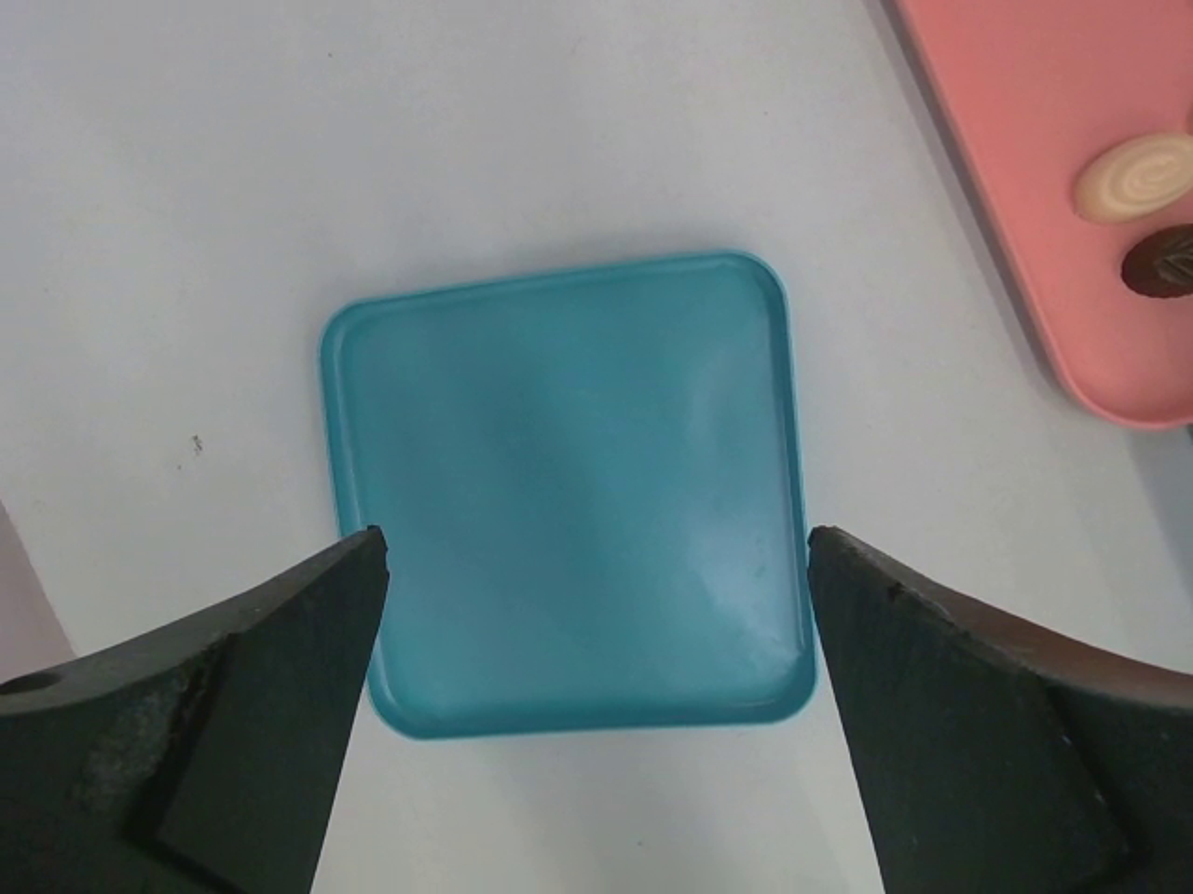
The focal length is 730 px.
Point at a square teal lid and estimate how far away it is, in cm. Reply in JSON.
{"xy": [565, 446], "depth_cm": 29.7}
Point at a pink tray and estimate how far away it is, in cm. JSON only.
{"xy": [1046, 82], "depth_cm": 25.5}
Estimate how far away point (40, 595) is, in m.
0.337
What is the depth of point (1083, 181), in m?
0.255
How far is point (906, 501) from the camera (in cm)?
28.5
